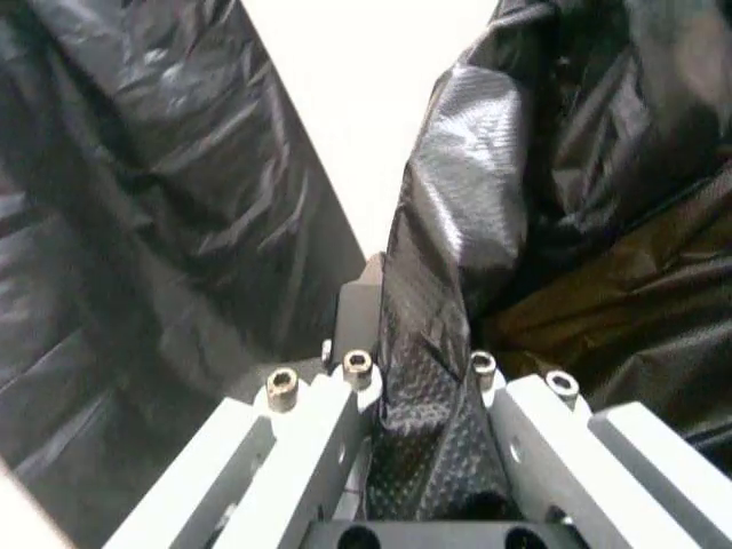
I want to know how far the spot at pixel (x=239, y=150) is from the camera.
Approximately 33.1 centimetres

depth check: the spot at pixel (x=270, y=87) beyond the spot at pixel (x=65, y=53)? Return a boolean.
True

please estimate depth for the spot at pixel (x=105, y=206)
Approximately 28.5 centimetres

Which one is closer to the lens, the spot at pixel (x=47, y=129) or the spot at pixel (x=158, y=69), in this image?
The spot at pixel (x=47, y=129)

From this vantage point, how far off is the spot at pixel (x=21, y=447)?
Approximately 19.8 centimetres

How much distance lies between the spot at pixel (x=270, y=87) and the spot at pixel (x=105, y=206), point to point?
Approximately 15.6 centimetres

